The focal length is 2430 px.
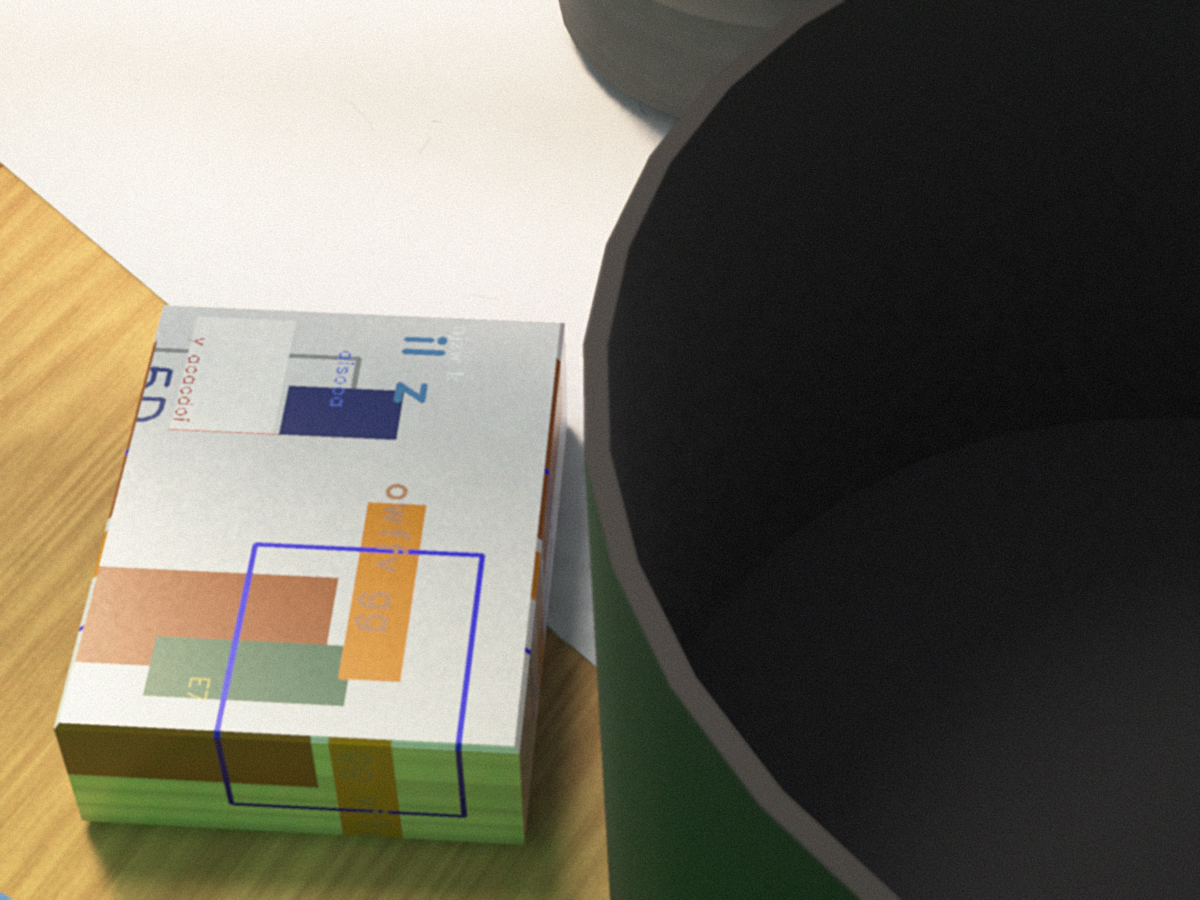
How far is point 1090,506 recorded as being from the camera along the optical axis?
0.42 m

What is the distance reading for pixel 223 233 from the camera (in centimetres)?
47.3

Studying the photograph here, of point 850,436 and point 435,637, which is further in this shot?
point 850,436

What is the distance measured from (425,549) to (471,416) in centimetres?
2.9

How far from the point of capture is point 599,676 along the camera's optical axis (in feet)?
1.03

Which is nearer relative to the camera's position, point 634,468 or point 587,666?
point 634,468

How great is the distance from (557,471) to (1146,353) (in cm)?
10.4

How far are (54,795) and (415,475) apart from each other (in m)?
0.08

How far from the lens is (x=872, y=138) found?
36.2 cm

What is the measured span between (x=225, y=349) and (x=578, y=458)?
0.216 ft

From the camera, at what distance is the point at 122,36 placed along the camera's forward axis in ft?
1.68

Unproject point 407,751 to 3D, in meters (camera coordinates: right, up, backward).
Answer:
(-0.029, -0.045, -0.363)

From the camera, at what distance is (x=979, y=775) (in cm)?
38.5

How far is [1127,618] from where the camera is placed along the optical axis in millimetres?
405

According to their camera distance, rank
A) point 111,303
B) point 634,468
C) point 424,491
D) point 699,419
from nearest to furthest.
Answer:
point 634,468 → point 699,419 → point 424,491 → point 111,303

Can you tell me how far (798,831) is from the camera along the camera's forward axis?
24.9 centimetres

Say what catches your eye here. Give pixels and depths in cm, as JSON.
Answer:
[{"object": "box", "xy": [325, 578], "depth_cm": 38.3}]

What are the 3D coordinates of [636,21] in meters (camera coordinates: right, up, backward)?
(0.007, 0.084, -0.478)
